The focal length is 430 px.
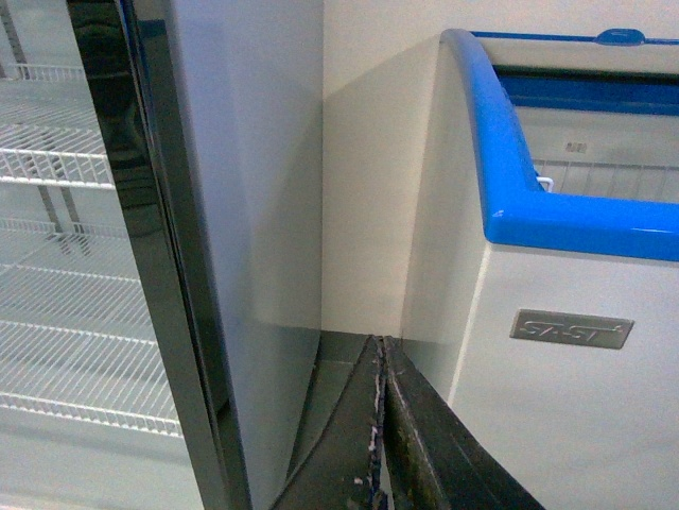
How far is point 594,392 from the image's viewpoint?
0.286 metres

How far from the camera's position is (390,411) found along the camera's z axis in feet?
0.262

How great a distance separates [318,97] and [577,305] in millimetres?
568

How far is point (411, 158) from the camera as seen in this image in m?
0.773

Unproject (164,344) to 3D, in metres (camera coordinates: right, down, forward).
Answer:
(-0.142, 0.068, 0.345)

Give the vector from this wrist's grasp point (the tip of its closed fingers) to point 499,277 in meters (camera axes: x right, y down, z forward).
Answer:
(0.086, -0.011, 0.148)

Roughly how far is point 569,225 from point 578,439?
0.599ft

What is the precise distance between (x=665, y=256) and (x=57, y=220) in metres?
1.062

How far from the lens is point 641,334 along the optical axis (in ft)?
0.842

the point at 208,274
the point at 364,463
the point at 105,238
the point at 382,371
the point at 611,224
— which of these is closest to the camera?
the point at 364,463

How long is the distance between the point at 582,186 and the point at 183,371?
26.63 inches

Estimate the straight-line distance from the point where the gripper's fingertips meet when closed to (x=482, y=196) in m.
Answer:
0.182

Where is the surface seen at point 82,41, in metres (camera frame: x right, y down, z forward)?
(-0.137, -0.117, 0.223)

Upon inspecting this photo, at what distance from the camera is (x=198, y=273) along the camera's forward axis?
0.320m

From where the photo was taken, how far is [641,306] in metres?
0.246

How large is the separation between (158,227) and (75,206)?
76.7 cm

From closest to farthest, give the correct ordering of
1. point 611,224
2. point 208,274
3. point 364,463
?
point 364,463
point 611,224
point 208,274

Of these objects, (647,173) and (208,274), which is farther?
(647,173)

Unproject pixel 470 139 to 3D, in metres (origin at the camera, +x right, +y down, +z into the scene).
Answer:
(0.099, -0.091, 0.318)

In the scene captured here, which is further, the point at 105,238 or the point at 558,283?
the point at 105,238

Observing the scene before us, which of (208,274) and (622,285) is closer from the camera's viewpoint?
(622,285)

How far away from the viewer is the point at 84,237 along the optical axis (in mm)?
924

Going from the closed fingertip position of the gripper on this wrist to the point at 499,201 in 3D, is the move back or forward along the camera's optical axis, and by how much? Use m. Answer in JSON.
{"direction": "forward", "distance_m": 0.135}

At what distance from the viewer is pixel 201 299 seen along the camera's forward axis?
332 mm

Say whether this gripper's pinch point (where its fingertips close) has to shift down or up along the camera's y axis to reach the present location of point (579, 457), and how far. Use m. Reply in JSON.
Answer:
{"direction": "down", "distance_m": 0.129}

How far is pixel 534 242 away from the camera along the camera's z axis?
23.4 cm

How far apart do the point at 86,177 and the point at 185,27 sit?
0.211 meters
